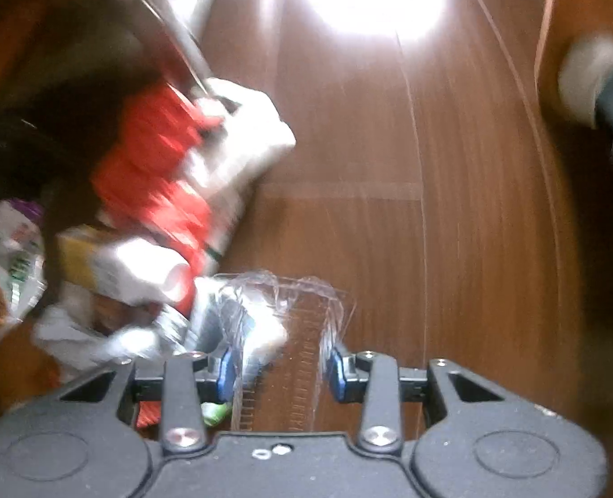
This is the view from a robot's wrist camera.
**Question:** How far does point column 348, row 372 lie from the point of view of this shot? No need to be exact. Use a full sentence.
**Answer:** Measured from the camera, point column 348, row 372 is 10 centimetres away.

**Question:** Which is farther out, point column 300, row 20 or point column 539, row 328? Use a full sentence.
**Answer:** Of point column 300, row 20 and point column 539, row 328, the more remote from the camera is point column 300, row 20.

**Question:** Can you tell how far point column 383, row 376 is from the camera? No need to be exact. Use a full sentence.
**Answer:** From the viewpoint of this photo, point column 383, row 376 is 8 centimetres away.

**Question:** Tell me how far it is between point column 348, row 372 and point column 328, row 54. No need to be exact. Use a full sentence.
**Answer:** Measured point to point, point column 348, row 372 and point column 328, row 54 are 34 centimetres apart.

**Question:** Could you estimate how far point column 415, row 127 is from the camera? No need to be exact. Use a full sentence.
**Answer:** The camera sees point column 415, row 127 at a depth of 31 centimetres.

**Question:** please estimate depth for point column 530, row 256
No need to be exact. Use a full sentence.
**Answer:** The distance between the lens and point column 530, row 256 is 28 centimetres.

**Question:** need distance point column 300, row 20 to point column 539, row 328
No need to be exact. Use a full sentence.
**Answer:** Measured in 3D, the distance from point column 300, row 20 to point column 539, row 328 is 43 centimetres.

